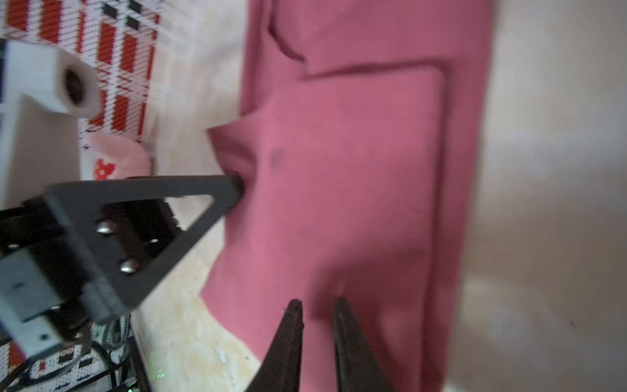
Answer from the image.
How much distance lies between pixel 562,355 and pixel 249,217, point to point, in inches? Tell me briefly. They're about 6.0 in apart.
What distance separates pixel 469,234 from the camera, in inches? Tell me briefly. I'd say 3.5 in.
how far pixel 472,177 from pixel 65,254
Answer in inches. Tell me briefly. About 7.4 in.
